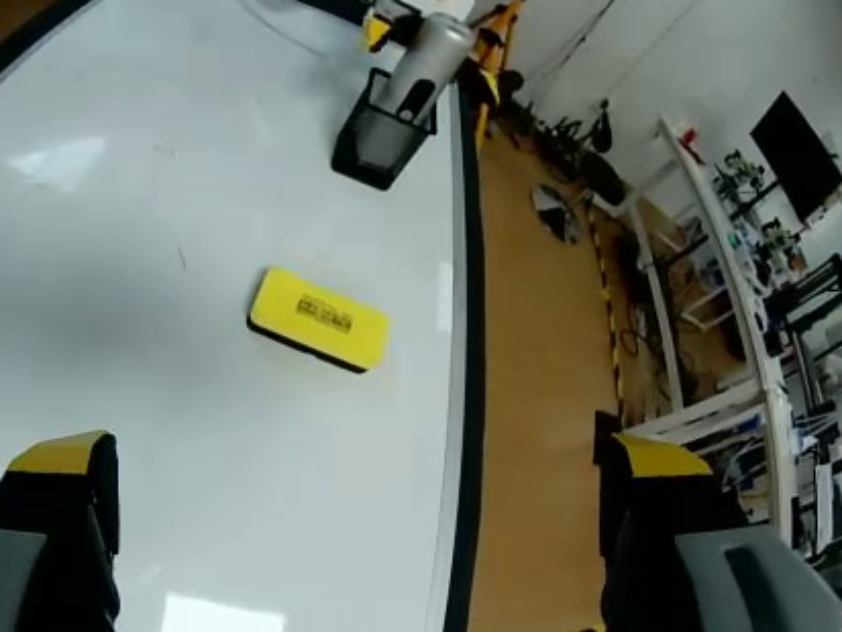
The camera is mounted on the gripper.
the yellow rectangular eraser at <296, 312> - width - 52 mm
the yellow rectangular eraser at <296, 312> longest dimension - 108 mm
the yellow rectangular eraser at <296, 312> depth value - 328 mm
